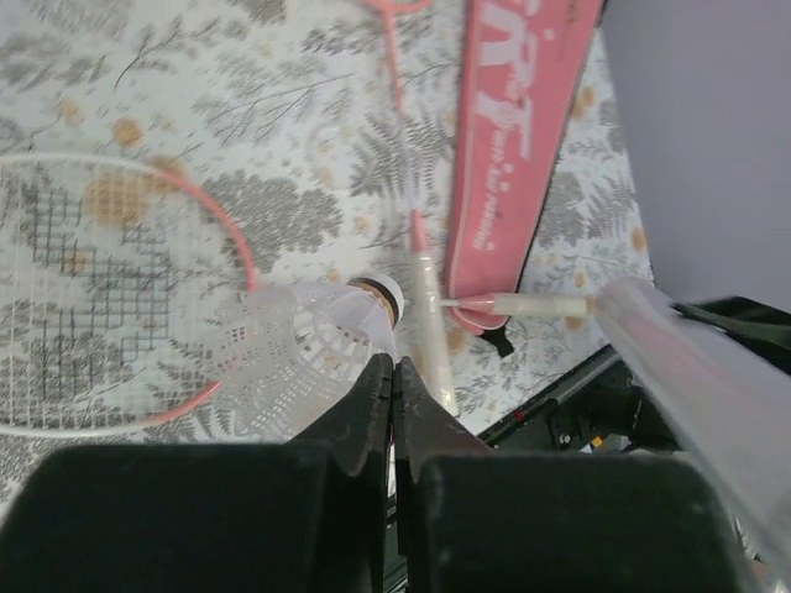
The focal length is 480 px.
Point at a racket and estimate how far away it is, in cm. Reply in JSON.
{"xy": [121, 260], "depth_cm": 35.7}
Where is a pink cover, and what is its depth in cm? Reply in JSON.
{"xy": [525, 50], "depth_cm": 60.1}
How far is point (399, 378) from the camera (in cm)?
11.8
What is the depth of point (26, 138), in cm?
32.7
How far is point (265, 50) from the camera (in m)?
0.428
